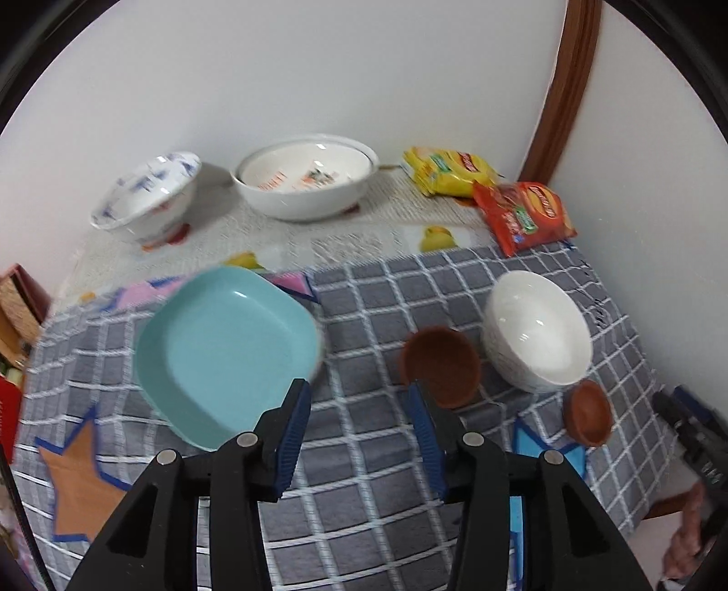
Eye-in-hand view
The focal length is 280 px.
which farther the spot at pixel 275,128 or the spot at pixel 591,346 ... spot at pixel 275,128
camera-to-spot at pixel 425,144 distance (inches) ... 17.8
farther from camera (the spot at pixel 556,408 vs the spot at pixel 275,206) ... spot at pixel 275,206
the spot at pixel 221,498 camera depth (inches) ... 2.0
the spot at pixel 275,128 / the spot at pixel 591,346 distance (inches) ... 20.2
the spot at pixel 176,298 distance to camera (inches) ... 8.3
